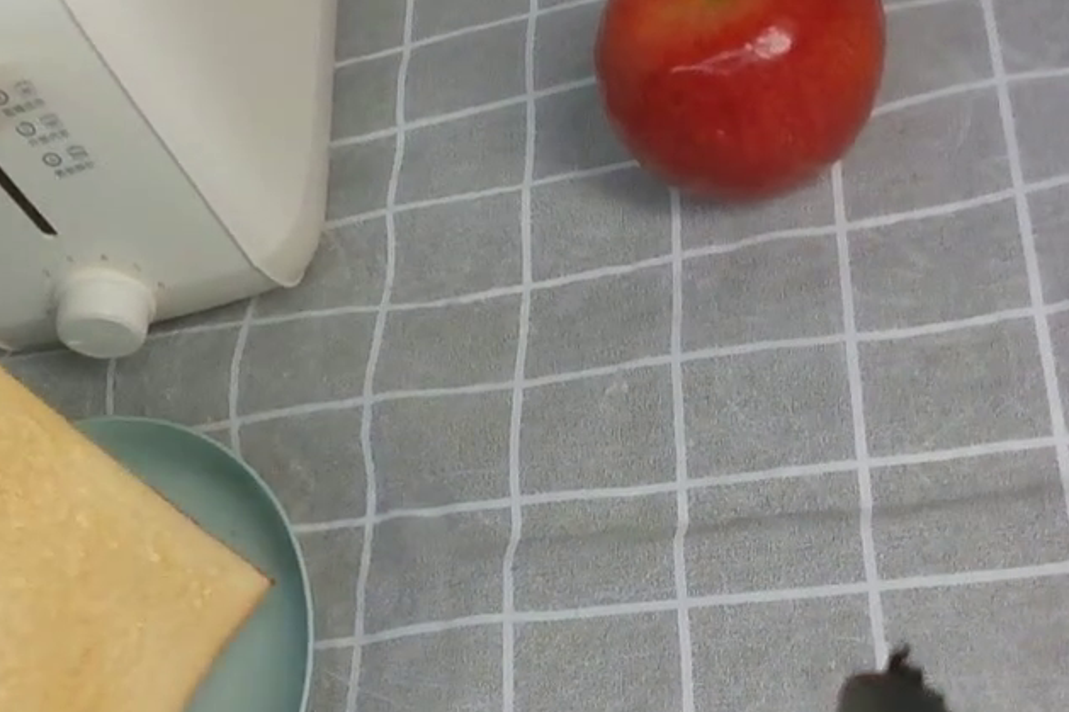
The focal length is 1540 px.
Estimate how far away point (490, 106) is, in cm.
55.7
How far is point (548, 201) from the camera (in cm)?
52.2
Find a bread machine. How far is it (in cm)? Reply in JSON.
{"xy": [29, 29], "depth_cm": 40.8}
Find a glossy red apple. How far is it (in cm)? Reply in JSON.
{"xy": [740, 50], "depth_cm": 43.1}
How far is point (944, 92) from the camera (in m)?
0.481
